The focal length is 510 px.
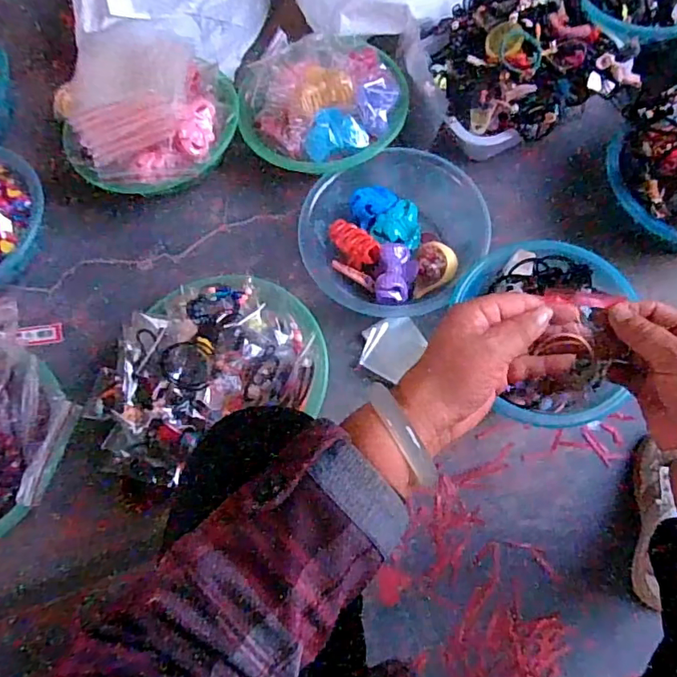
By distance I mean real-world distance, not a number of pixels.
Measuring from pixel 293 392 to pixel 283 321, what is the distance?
0.088m

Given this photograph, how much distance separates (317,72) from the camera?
67.8 centimetres

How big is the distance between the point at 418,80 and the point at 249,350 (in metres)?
0.453

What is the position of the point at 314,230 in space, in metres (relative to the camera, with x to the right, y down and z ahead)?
(-0.029, -0.142, 0.675)

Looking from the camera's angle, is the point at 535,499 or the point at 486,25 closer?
the point at 486,25

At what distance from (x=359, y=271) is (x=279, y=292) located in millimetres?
125

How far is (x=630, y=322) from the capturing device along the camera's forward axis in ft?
1.050

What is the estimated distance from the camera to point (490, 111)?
65.9cm

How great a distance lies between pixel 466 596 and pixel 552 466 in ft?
0.760

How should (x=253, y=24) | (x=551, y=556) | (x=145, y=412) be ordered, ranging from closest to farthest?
(x=145, y=412)
(x=551, y=556)
(x=253, y=24)

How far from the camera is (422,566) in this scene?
74.0cm

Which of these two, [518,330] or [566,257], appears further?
[566,257]

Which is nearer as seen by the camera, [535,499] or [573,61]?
[573,61]

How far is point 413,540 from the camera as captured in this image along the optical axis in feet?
2.463

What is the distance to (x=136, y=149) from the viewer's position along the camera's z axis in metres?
0.701

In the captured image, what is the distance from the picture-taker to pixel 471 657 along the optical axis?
2.273ft

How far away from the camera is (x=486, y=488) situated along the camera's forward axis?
0.760 meters

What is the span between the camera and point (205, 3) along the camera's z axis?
874 mm

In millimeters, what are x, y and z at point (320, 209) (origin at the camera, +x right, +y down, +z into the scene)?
(-21, -171, 679)

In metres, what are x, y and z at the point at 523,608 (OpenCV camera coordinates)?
(0.265, 0.385, 0.704)

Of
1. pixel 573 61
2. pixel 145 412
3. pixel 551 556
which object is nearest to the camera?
pixel 145 412

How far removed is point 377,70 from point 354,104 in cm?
6.8

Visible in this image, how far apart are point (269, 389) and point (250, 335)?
0.065 meters
